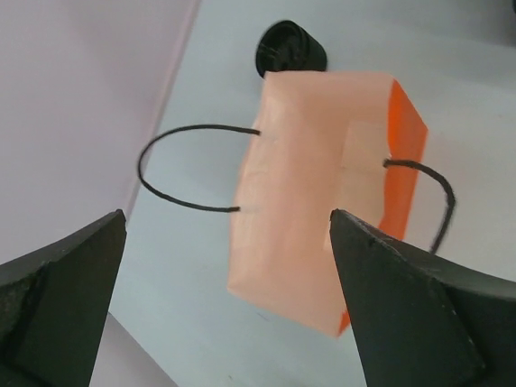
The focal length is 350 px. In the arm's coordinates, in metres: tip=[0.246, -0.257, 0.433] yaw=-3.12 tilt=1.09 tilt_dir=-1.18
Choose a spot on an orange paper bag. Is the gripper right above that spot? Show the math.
Orange paper bag: pixel (330, 127)
Spot straight below the gripper: (398, 209)
Gap right in the picture: about -0.006 m
Gap up in the picture: about 0.067 m
Picture right, in the arm's axes = (cos(yaw), sin(yaw)) = (cos(-3.12), sin(-3.12)) = (-1.000, -0.022)
Picture up, in the arm's axes = (-sin(yaw), cos(yaw)) = (0.022, -1.000)
Move = gap right * picture right + gap up * picture up = -0.006 * (-1.000, -0.022) + 0.067 * (0.022, -1.000) = (0.007, -0.067) m
New position = tip + move = (0.246, -0.257) + (0.007, -0.067) = (0.253, -0.324) m
Length of the move = sqrt(0.007^2 + (-0.067)^2) = 0.067 m
Lined up (within 0.02 m)? 0.067 >= 0.02, so no
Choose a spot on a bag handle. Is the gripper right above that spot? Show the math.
Bag handle: pixel (254, 132)
Spot straight below the gripper: (398, 209)
Gap right in the picture: about -0.078 m
Gap up in the picture: about 0.073 m
Picture right, in the arm's axes = (cos(yaw), sin(yaw)) = (cos(-3.12), sin(-3.12)) = (-1.000, -0.022)
Picture up, in the arm's axes = (-sin(yaw), cos(yaw)) = (0.022, -1.000)
Move = gap right * picture right + gap up * picture up = -0.078 * (-1.000, -0.022) + 0.073 * (0.022, -1.000) = (0.080, -0.071) m
New position = tip + move = (0.246, -0.257) + (0.080, -0.071) = (0.326, -0.328) m
Length of the move = sqrt(0.080^2 + (-0.071)^2) = 0.107 m
Lined up (within 0.02 m)? 0.107 >= 0.02, so no
